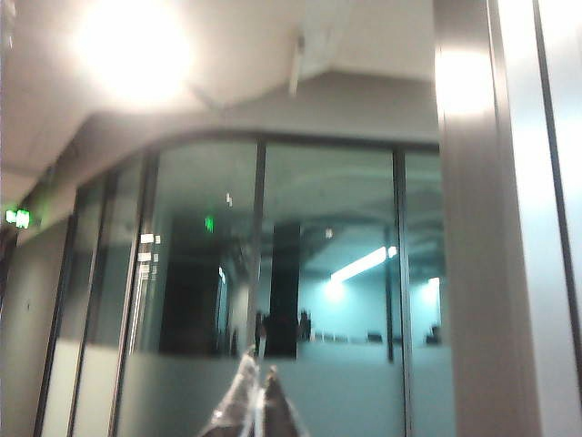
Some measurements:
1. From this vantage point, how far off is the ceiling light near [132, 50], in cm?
around 181.1 cm
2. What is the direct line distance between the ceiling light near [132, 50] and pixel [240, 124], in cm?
around 85.1 cm
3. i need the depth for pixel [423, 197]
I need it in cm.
around 289.9 cm
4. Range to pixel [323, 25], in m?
around 1.654 m
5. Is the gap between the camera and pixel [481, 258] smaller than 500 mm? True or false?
true
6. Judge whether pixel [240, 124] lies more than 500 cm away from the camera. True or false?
false
